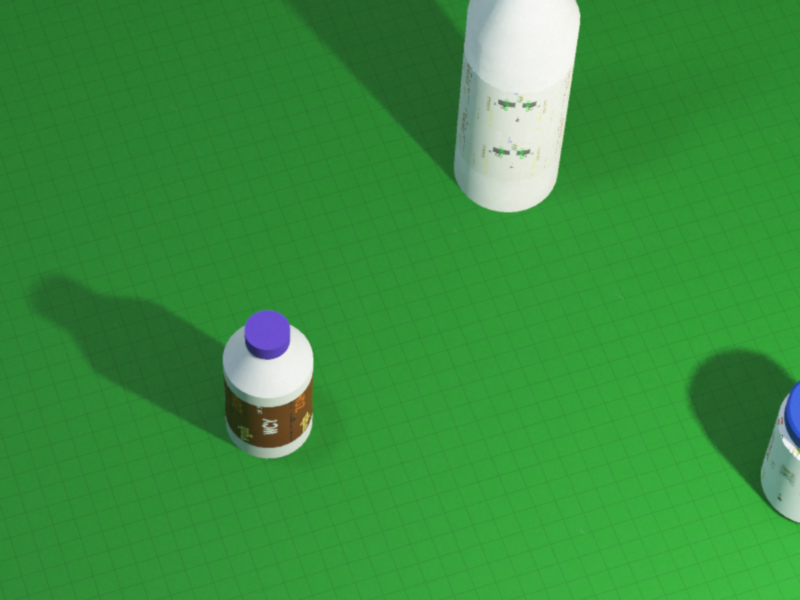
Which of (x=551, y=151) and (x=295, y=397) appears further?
(x=551, y=151)

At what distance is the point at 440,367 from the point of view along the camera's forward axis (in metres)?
1.927

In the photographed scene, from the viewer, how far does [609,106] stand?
80.54 inches

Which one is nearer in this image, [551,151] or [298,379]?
[298,379]

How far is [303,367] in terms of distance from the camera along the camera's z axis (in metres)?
1.818

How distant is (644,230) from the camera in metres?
1.991

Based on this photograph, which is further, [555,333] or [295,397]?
[555,333]

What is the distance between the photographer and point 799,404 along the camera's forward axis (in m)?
1.801

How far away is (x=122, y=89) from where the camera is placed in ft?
6.691

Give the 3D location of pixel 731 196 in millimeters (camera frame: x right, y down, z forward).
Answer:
(242, -76, 2008)

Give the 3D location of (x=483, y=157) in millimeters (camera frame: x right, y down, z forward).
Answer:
(59, -101, 1945)

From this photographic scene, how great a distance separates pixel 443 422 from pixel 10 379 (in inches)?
11.90

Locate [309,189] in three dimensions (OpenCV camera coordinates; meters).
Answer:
(-0.066, -0.080, 1.999)

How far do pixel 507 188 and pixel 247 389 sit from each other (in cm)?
27.4

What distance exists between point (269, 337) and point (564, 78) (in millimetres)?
278

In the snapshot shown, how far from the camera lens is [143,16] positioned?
2074mm

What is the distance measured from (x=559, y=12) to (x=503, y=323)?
0.796ft

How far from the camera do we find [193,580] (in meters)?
1.837

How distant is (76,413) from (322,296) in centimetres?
19.5

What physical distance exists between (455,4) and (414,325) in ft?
0.935

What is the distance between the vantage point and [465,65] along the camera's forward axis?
1889mm
